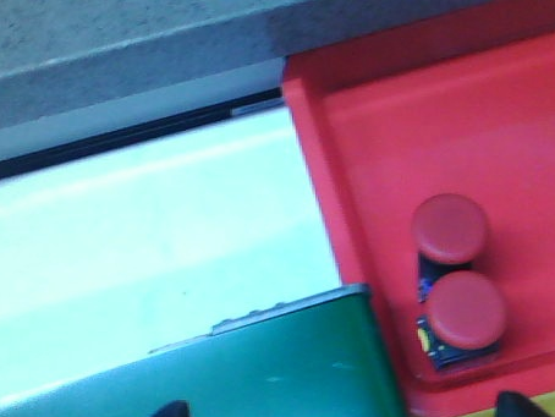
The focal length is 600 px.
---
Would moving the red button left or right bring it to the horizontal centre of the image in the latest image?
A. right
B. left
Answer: B
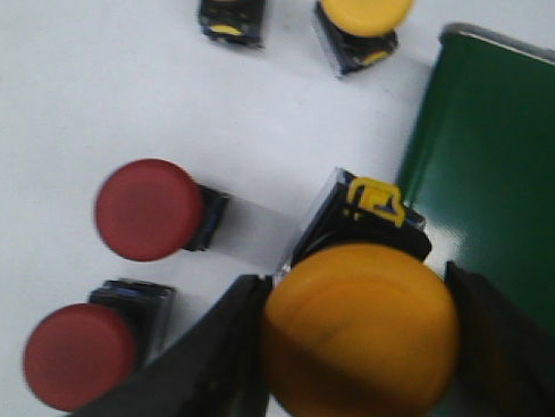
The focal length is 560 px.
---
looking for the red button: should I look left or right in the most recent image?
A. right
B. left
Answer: B
